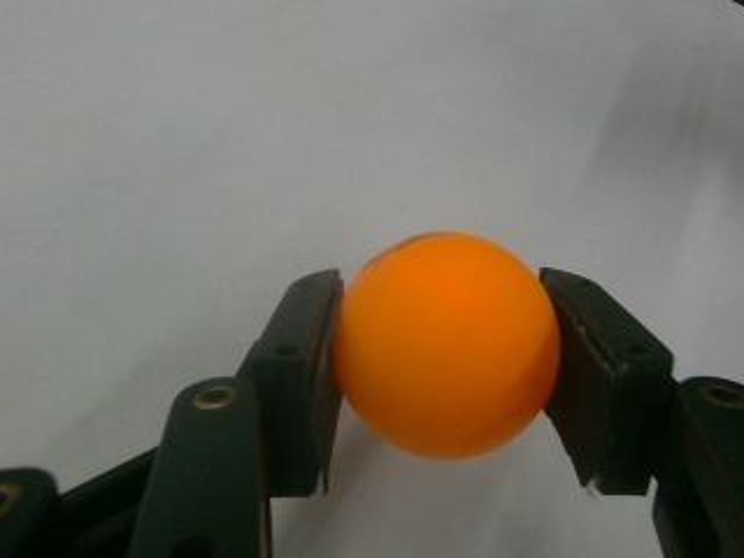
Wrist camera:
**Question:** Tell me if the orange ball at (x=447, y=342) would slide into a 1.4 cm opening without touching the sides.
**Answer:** Nope

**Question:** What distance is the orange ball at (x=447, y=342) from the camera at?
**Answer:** 2.7 in

